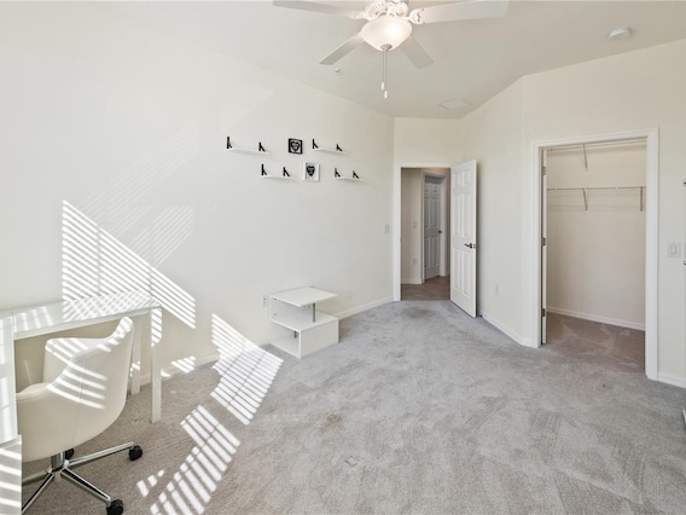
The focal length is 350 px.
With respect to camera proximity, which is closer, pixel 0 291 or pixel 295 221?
pixel 0 291

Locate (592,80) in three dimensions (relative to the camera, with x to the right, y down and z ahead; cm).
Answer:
(219, -155, 303)

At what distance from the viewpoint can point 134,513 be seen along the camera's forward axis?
1562mm

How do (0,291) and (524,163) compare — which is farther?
(524,163)

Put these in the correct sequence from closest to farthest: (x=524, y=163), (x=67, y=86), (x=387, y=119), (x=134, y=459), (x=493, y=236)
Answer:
1. (x=134, y=459)
2. (x=67, y=86)
3. (x=524, y=163)
4. (x=493, y=236)
5. (x=387, y=119)

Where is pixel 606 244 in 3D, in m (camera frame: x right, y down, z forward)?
(3.19, -0.16, 4.17)

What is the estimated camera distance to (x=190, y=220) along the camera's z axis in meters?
2.95

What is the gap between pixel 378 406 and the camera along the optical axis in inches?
95.1

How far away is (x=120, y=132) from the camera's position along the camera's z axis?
2.56 m

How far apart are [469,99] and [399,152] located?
1217mm

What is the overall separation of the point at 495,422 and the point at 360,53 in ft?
9.99

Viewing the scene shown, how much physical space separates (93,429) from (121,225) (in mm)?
1566

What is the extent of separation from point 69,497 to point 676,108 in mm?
4602

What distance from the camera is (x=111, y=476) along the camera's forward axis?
179 cm

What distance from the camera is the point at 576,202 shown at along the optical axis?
4.37m

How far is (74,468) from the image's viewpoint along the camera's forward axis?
6.00 ft

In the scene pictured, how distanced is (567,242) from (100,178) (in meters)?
5.04

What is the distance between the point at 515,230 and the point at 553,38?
1.74 m

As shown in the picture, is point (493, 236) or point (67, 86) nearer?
point (67, 86)

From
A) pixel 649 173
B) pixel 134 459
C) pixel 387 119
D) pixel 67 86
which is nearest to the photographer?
pixel 134 459

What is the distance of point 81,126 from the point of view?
7.85ft

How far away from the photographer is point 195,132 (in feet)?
9.65

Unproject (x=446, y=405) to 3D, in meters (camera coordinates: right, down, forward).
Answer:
(0.72, 1.03, 2.42)
